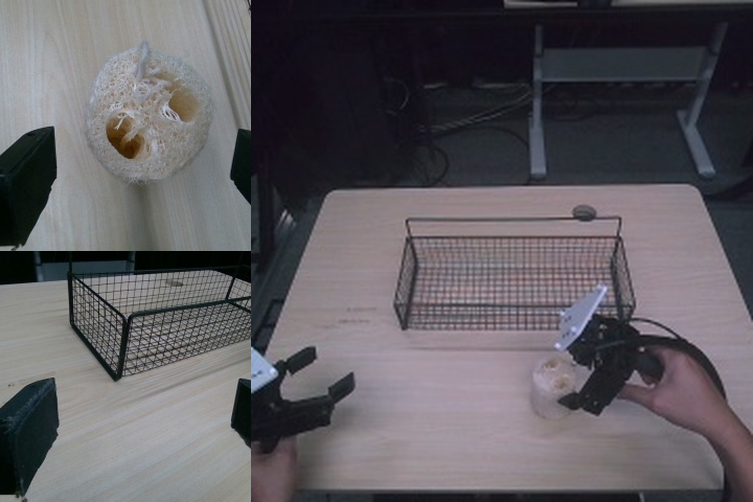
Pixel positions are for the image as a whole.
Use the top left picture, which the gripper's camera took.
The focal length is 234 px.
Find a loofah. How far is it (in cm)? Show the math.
Position in the image: (148, 122)
Opposite edges: (119, 176), (175, 58)
Apparent size = √((175 − 119)² + (176 − 58)²) = 131 px
Physical size ≈ 5.9 cm
Depth = focal length × physical size ÷ apparent size = 234 × 5.9 ÷ 131 = 10.5 cm
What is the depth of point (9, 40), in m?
0.197
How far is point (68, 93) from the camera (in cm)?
18.9
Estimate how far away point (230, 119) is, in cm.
18.6
